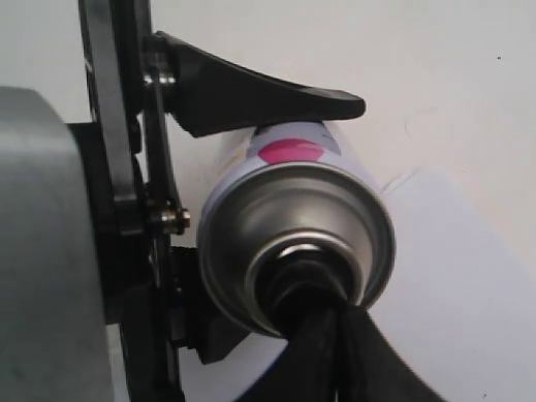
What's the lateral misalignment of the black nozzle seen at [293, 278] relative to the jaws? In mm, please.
About 11 mm left.
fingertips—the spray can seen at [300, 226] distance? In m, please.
The spray can seen at [300, 226] is 0.042 m away.
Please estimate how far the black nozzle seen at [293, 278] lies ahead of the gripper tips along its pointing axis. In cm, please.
Looks like 2.1 cm.
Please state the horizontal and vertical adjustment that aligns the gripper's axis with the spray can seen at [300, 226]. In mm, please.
The in-plane displacement from the gripper axis to the spray can seen at [300, 226] amounts to 10 mm left and 24 mm up.
